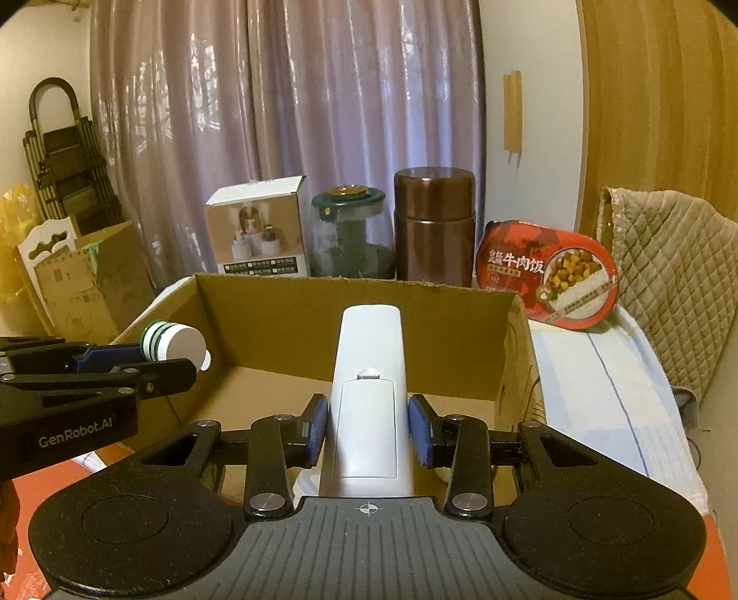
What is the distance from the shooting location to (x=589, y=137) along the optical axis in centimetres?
39.6

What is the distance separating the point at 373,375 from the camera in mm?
143

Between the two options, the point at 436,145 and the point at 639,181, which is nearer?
the point at 639,181

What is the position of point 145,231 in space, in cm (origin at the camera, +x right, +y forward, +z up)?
(-115.2, 147.8, 45.4)

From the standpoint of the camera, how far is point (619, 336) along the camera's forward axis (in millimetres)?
389

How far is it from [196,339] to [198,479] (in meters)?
0.143

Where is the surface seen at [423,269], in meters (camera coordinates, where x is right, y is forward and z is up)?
(0.076, 0.460, 0.068)

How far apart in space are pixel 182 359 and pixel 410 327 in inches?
7.84

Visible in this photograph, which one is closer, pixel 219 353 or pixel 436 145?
pixel 219 353

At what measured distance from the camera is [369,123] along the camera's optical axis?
1.134 meters

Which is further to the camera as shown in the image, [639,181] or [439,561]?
[639,181]

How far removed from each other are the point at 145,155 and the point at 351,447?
1773 mm

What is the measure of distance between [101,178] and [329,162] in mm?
1295

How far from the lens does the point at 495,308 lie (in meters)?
0.277

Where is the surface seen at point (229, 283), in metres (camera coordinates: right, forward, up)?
(-0.144, 0.338, 0.038)

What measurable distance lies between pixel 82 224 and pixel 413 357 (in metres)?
1.770

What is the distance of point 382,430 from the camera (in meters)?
0.122

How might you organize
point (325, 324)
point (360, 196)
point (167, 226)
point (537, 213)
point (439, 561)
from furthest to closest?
point (167, 226) → point (537, 213) → point (360, 196) → point (325, 324) → point (439, 561)

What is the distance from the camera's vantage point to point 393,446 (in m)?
0.117

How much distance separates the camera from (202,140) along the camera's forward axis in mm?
1221

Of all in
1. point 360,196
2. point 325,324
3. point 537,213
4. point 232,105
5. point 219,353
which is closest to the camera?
point 325,324

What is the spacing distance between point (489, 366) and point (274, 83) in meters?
1.286

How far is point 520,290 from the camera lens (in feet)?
1.464
